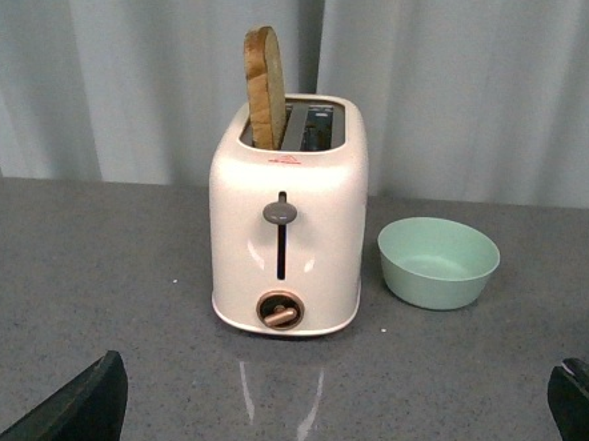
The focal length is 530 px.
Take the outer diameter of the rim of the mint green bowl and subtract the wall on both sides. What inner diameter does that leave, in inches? ~4 in
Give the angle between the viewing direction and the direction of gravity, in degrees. ~63 degrees
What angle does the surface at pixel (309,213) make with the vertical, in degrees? ~7 degrees
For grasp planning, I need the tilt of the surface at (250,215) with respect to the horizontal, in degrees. ~89 degrees
